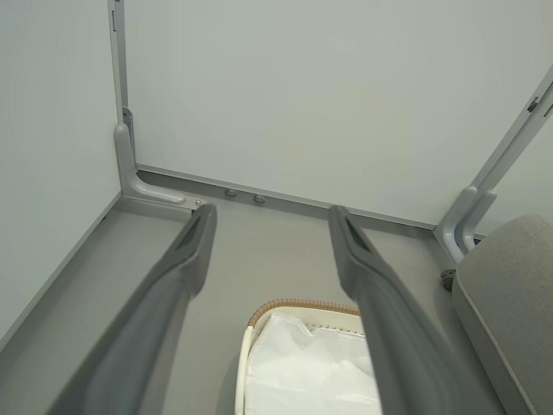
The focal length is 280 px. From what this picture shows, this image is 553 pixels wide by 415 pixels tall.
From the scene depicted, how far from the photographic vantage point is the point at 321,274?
0.726 m

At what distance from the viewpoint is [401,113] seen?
0.680m

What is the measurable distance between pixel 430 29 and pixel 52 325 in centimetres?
93.5

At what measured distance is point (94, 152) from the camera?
1.665ft

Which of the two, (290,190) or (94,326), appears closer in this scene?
(94,326)

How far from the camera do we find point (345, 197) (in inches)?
32.66

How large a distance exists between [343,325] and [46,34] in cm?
61.9

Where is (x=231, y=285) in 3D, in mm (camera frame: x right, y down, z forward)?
(-102, 176, 637)

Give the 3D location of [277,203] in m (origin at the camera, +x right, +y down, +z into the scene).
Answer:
(0.005, -0.013, 0.911)

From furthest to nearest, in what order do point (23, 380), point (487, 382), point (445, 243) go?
1. point (445, 243)
2. point (487, 382)
3. point (23, 380)

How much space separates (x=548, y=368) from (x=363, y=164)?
0.530 metres

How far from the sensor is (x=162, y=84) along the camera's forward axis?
0.635 m

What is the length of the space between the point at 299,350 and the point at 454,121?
64.0cm

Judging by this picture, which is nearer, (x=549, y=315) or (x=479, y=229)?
(x=549, y=315)

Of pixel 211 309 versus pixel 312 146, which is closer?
pixel 211 309

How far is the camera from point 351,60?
608mm

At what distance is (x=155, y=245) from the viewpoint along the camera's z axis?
668mm

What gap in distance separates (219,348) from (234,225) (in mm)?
338

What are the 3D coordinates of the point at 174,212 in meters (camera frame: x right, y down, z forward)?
(-0.283, 0.014, 0.767)

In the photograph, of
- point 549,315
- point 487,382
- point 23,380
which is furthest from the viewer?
point 487,382

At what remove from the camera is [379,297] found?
70 mm

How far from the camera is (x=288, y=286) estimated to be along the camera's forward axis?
672 mm

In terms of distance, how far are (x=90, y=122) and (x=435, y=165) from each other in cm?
81.5
